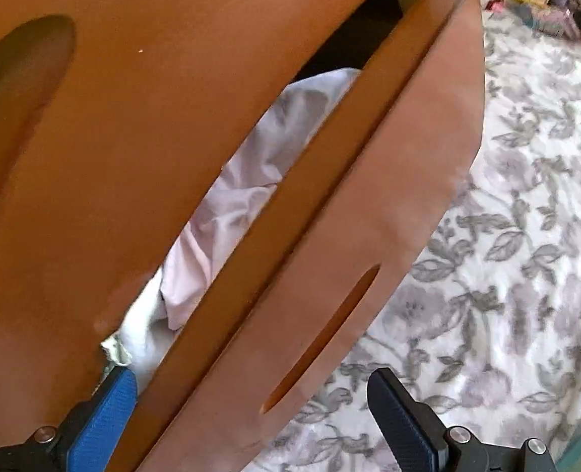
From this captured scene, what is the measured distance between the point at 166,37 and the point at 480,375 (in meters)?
0.345

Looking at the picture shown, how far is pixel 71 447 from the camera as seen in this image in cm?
4.9

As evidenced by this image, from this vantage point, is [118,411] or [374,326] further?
[374,326]

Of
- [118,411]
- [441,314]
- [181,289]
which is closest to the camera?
[118,411]

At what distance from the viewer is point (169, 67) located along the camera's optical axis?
70 mm

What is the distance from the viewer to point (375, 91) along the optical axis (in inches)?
3.69

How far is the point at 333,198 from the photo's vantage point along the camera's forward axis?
0.092 metres

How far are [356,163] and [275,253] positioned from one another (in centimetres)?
3.7

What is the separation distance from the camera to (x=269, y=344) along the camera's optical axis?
105 mm

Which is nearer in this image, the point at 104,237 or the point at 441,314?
the point at 104,237

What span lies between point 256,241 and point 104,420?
73 mm

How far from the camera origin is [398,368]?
0.287m

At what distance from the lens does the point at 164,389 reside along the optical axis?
9.0 centimetres

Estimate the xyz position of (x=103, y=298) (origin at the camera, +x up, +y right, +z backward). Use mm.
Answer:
(-19, -61, -87)

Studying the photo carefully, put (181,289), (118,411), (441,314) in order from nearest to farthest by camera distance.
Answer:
(118,411) < (181,289) < (441,314)

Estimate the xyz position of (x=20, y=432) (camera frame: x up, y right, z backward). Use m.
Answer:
(-0.080, -0.114, -0.073)

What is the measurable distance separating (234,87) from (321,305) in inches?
3.40

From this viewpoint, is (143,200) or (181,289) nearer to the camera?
(143,200)

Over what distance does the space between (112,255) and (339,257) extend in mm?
77

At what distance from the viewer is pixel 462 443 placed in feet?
0.199

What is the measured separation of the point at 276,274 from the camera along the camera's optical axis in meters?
0.090

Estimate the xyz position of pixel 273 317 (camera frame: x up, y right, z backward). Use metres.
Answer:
(-0.026, -0.005, -0.098)
